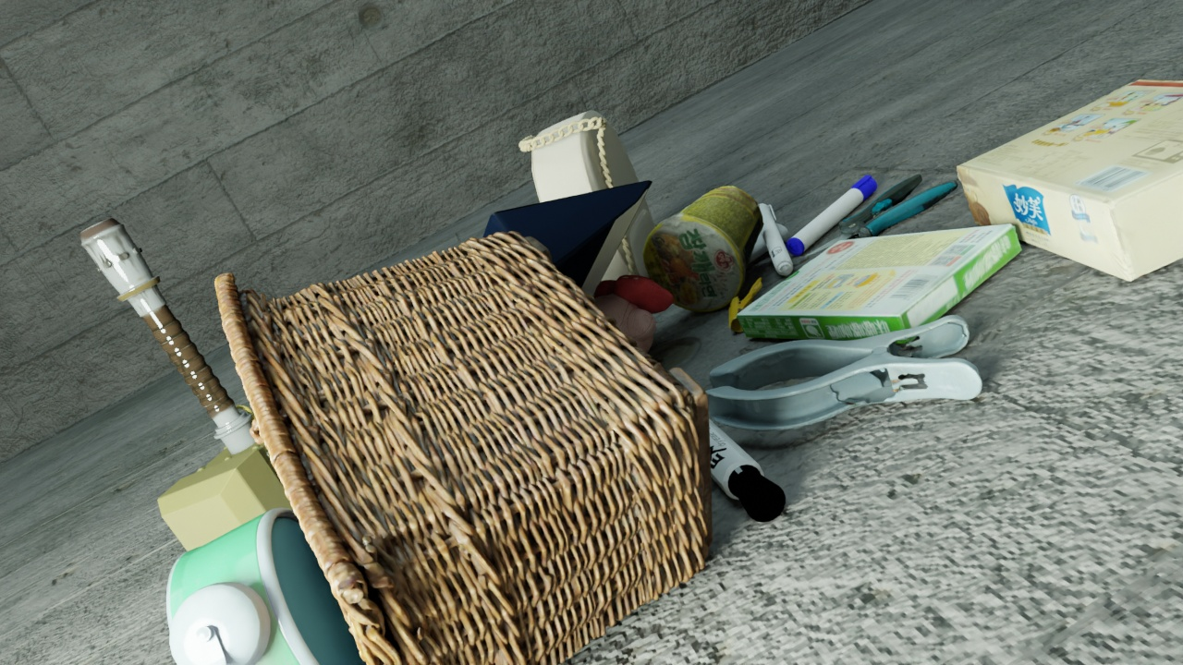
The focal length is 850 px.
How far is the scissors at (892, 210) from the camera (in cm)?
78.9
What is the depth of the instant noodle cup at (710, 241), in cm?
81.4
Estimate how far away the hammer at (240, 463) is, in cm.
81.6
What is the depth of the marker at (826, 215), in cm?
86.0
